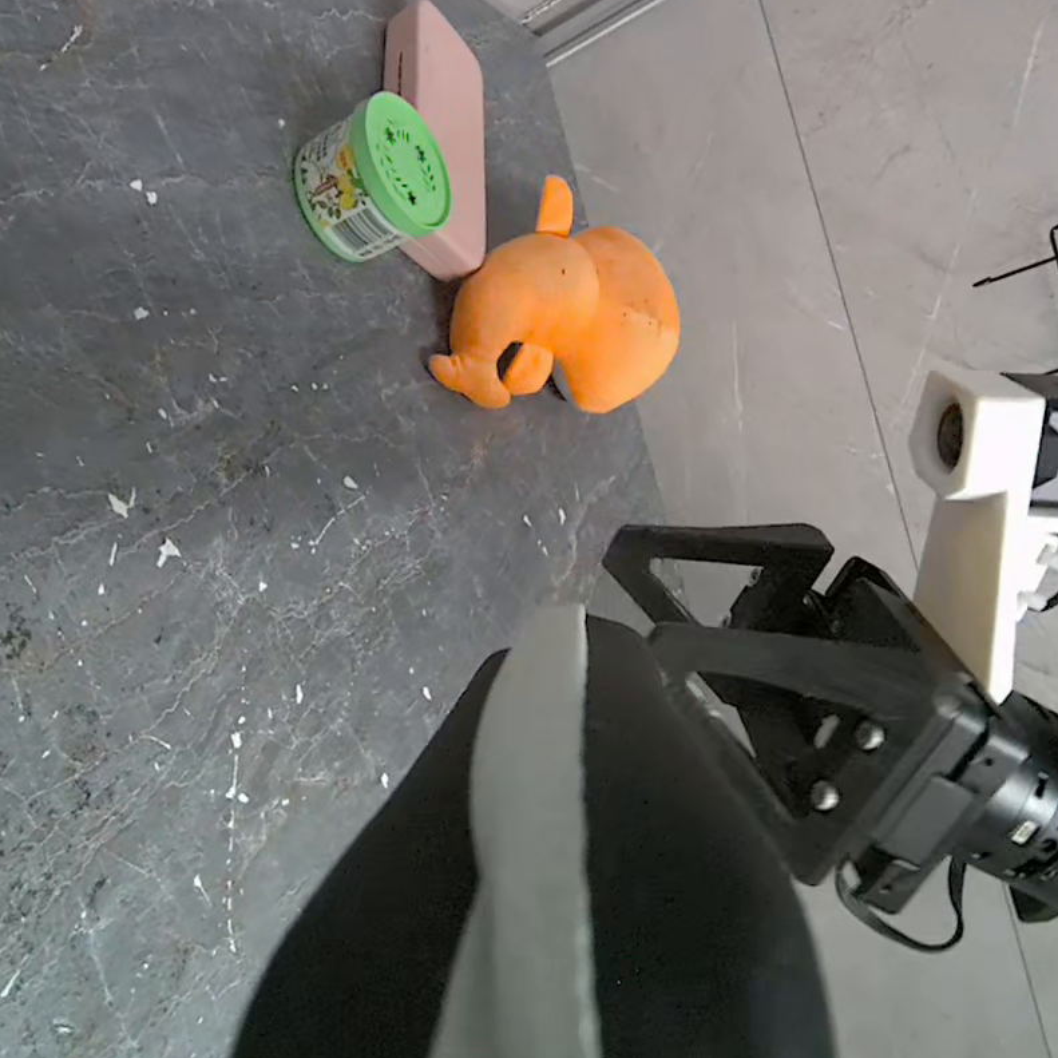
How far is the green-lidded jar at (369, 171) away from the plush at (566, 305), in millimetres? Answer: Somewhere around 173 mm.
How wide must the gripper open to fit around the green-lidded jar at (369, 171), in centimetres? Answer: Just about 8.0 cm.
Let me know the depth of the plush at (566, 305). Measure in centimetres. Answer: Looks like 57.0 cm.
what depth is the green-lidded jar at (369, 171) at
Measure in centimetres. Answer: That's 43.2 cm.
